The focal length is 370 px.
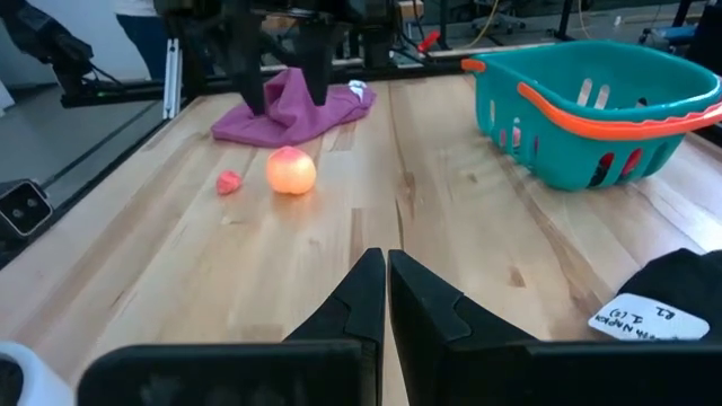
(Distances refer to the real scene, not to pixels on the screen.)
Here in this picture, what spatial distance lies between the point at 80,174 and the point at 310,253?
0.370m

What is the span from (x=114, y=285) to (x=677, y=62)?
1.779 feet

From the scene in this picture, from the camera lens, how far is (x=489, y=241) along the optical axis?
0.309 metres

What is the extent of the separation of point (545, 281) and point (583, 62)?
0.992 feet

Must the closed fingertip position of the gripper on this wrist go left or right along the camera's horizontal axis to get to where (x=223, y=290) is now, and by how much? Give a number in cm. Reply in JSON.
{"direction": "left", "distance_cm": 11.8}

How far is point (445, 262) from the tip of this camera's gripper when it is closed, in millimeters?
197

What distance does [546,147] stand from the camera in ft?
1.090

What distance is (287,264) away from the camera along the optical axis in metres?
0.307

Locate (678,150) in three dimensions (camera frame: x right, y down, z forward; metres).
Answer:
(0.358, -0.057, 0.406)

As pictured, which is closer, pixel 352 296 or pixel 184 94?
pixel 352 296

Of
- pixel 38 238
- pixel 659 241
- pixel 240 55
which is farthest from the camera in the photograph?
pixel 38 238

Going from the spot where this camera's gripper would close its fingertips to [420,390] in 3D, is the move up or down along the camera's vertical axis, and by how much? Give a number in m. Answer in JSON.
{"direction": "down", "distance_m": 0.020}

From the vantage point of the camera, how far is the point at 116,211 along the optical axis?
1.301ft

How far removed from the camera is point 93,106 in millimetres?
745

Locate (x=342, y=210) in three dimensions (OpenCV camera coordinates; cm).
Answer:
(-1.7, 0.9, 36.6)

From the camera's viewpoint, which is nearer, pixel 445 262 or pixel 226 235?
pixel 445 262

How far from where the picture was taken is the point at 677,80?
33.8cm

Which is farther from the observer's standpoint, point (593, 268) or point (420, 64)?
point (420, 64)

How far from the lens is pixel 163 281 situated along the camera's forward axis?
11.88 inches

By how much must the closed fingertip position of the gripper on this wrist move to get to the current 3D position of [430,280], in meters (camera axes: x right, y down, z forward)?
(0.005, -0.001, -0.027)

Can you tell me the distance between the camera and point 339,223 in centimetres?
34.7

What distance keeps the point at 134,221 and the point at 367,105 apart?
360mm

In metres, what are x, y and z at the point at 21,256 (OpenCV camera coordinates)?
(-0.320, 0.052, 0.343)

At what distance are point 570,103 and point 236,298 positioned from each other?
0.997ft

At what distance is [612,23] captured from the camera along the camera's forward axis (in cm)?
435.9

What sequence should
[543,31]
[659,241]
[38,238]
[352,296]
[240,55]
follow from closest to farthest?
[352,296] → [240,55] → [659,241] → [38,238] → [543,31]

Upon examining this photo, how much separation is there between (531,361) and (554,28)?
5.473 meters
